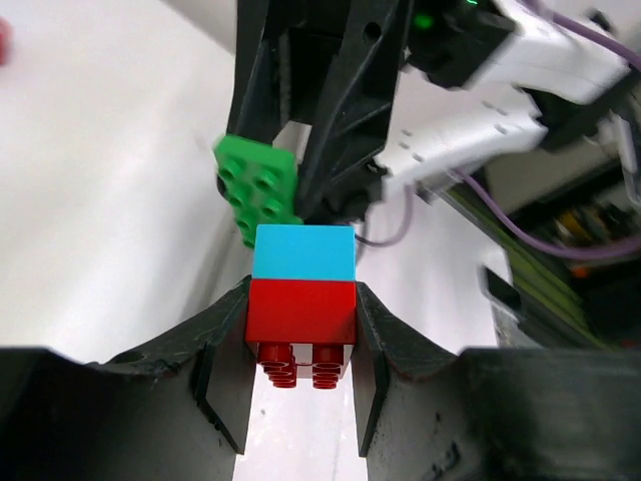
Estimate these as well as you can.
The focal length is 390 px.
Say whether the point at <588, 157> sits closer to the lens than the point at <433, 250> does. True or false?

False.

What distance separates the point at <406, 224> from the camera?

742 mm.

Estimate the distance between the camera and the point at <584, 66>.

367 mm.

The point at <498, 61> vs the point at <72, 234>, which is nearer the lens?

The point at <498, 61>.

What depth would a depth sensor at the camera report for the point at <334, 69>?

160 mm.

